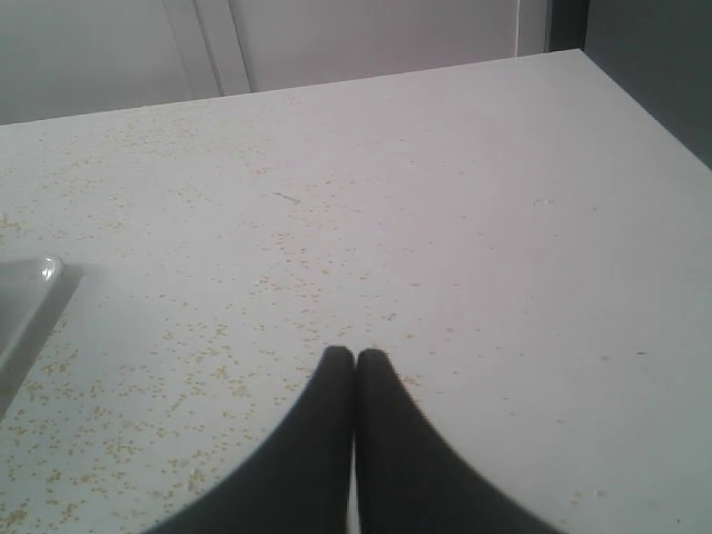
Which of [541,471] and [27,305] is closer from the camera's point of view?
[541,471]

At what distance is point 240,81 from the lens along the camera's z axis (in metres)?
0.815

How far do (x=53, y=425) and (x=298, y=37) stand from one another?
627 mm

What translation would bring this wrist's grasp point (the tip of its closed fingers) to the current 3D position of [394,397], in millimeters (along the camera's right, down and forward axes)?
(7, -6, -27)

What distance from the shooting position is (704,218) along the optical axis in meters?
0.396

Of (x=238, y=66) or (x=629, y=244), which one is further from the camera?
(x=238, y=66)

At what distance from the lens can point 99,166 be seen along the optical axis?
59.4 cm

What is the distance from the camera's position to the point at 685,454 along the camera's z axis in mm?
256

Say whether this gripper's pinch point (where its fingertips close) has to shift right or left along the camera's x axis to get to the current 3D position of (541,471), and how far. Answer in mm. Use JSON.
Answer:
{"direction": "right", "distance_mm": 88}

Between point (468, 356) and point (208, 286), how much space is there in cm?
19.5

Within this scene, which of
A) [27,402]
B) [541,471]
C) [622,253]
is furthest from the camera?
[622,253]

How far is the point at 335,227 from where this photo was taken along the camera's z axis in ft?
1.455

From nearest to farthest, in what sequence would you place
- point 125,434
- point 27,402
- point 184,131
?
1. point 125,434
2. point 27,402
3. point 184,131

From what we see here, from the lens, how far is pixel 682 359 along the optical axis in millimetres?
299

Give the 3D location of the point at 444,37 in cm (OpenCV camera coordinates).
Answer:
(13.0, -29.8, 79.4)

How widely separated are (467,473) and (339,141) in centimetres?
51.7

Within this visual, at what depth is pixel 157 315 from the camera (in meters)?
0.382

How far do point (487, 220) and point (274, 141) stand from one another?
26.8cm

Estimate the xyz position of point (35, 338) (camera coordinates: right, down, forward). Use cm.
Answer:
(-21.5, 6.4, 37.4)

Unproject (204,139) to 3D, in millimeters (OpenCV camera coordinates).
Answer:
(-168, -117, 617)

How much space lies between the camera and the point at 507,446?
0.271 metres

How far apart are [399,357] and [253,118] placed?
0.418 m

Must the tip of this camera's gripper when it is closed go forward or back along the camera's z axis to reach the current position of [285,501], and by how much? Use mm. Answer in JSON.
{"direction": "back", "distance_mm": 57}

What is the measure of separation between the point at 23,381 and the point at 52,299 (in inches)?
3.14

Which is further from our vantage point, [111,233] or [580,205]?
[111,233]

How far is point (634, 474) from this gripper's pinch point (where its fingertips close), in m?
0.198

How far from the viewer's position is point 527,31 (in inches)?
31.30
